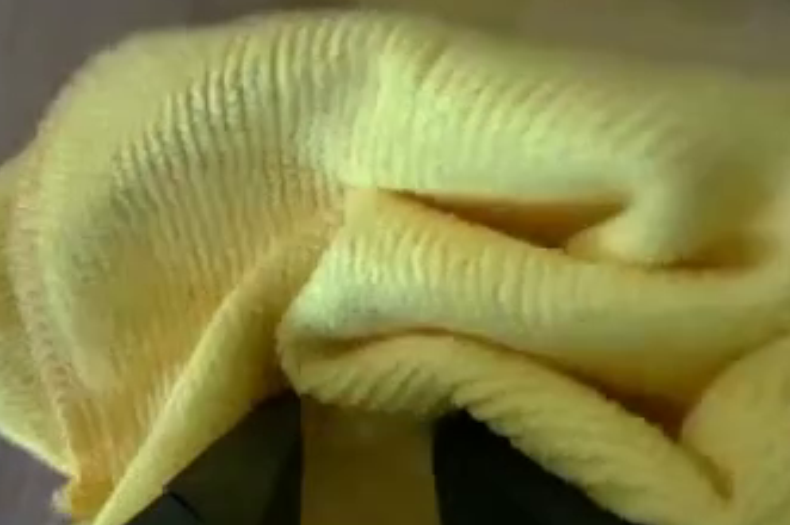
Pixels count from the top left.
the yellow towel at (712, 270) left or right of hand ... Right.
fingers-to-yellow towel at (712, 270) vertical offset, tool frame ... Up: 29 mm.
